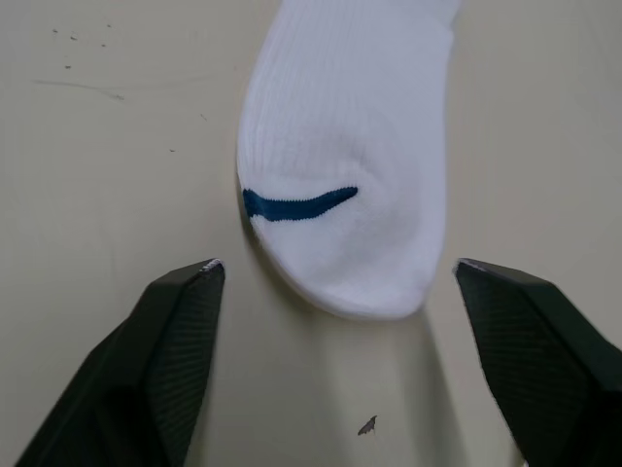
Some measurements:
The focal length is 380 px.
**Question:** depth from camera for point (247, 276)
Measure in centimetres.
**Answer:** 10.9cm

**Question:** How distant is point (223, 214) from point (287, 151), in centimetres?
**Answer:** 2.8cm

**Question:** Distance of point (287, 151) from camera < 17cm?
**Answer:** yes

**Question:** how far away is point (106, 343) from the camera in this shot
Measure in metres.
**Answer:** 0.064m

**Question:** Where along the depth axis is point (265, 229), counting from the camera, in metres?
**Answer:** 0.111m

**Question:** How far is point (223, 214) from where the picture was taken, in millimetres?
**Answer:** 111mm

